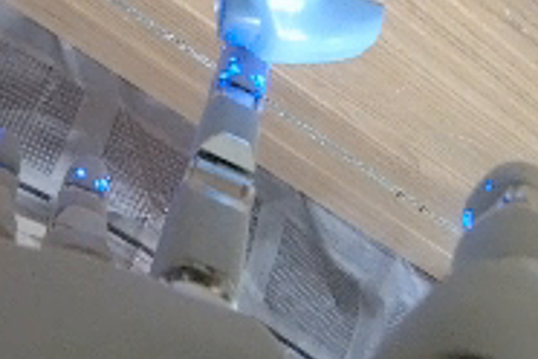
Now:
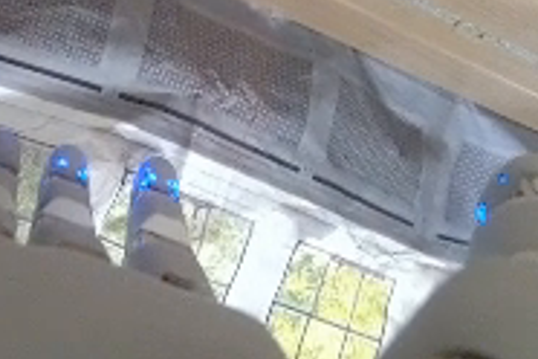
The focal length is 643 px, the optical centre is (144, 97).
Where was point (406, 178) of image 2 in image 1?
[339, 329]
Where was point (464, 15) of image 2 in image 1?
[406, 188]
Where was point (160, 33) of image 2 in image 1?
[116, 151]
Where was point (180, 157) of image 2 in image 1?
hidden
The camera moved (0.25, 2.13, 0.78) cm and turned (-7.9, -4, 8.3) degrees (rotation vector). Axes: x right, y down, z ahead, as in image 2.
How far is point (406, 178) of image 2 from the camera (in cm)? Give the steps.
In image 1: (339, 329)
Lens distortion: small, but non-square pixels can throw off triangulation
Estimated depth ≈ 81.1 cm
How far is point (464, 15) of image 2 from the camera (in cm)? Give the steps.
In image 1: (406, 188)
Lens distortion: small, but non-square pixels can throw off triangulation
Estimated depth ≈ 48.2 cm
